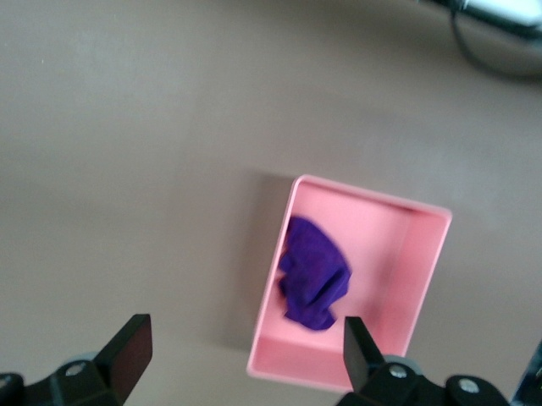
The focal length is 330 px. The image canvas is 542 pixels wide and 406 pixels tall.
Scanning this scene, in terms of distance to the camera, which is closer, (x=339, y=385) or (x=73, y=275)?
(x=339, y=385)

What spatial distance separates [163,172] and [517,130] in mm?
619

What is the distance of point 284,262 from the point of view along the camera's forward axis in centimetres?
57.5

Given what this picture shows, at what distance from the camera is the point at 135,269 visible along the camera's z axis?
575mm

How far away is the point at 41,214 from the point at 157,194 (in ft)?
0.65

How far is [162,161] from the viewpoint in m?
0.55

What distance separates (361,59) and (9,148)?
0.59 m

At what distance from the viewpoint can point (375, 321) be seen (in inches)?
24.31

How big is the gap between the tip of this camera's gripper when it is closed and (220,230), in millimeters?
417

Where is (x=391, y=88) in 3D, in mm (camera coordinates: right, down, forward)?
(200, -195, 549)

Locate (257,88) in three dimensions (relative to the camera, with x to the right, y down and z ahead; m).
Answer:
(-0.025, -0.190, 0.537)

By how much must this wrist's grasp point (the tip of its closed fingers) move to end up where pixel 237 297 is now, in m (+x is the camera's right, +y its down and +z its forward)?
(-0.054, 0.110, 0.432)

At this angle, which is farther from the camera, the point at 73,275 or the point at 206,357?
the point at 206,357

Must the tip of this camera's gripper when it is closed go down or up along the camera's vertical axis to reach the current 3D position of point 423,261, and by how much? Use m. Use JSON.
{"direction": "down", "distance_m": 0.032}

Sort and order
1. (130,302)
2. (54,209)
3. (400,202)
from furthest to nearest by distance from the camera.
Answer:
(130,302), (54,209), (400,202)

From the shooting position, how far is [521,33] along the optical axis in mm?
546

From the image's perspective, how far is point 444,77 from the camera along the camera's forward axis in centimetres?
55.0

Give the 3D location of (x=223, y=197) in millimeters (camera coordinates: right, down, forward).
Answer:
(-86, -12, 563)

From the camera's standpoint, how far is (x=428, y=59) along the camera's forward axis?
54.4 cm

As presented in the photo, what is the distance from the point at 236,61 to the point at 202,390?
23.67 inches

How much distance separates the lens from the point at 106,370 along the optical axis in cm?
11.2

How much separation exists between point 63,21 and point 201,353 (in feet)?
1.98

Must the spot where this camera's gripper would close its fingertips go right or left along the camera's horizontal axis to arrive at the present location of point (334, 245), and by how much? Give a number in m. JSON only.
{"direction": "right", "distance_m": 0.111}

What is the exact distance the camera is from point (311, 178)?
47.8 centimetres

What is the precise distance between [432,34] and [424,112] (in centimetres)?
12.7

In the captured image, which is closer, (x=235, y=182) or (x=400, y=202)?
(x=400, y=202)

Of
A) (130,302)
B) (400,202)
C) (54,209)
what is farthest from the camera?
(130,302)
